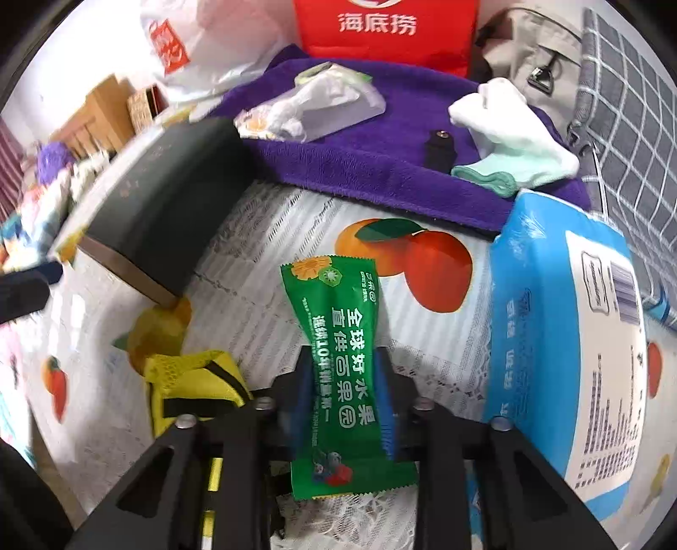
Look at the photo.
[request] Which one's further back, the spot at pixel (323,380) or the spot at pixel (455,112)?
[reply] The spot at pixel (455,112)
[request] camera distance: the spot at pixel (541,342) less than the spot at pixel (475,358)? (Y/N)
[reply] Y
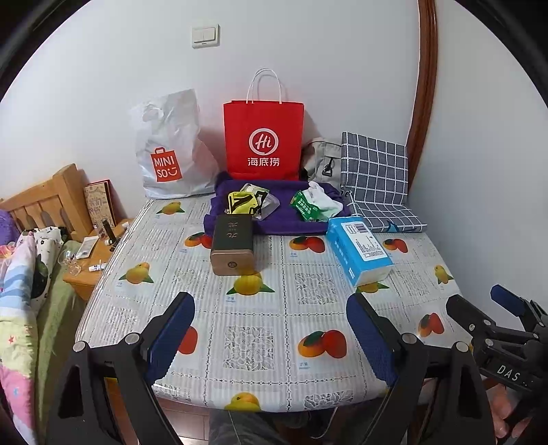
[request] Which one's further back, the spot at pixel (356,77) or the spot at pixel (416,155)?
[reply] The spot at pixel (416,155)
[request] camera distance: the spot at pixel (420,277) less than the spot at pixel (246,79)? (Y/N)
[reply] Y
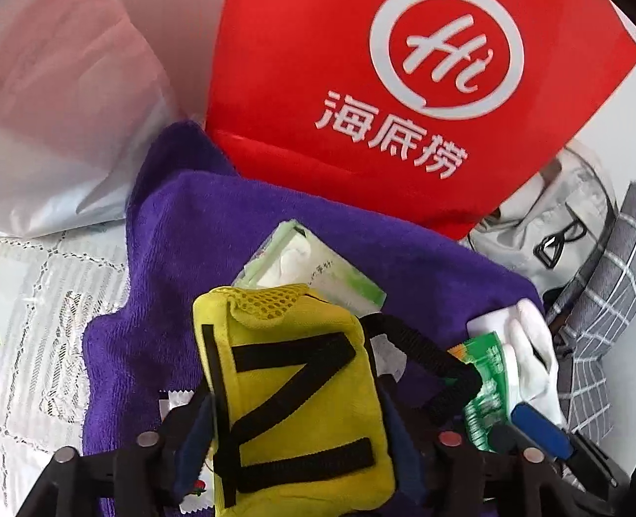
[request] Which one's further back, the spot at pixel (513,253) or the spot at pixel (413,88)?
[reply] The spot at pixel (513,253)
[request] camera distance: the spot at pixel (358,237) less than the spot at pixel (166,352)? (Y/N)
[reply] N
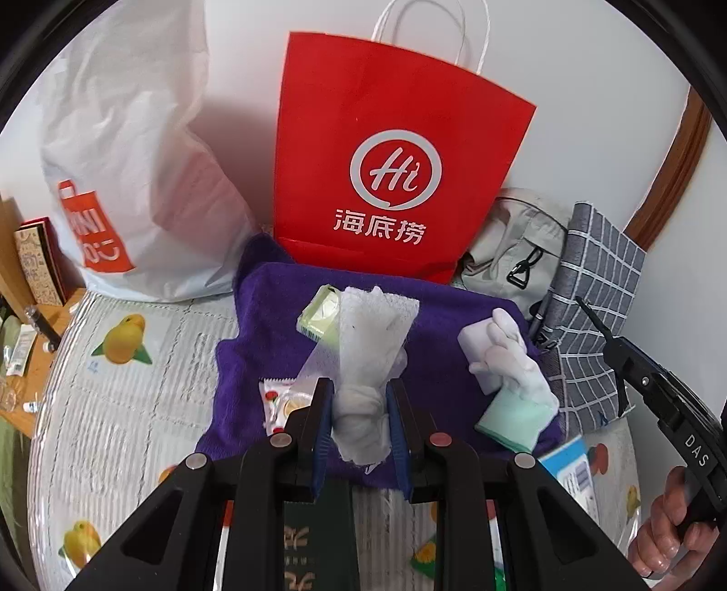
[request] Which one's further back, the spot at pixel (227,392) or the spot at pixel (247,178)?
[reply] The spot at pixel (247,178)
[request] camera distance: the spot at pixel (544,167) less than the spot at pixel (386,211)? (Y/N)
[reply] N
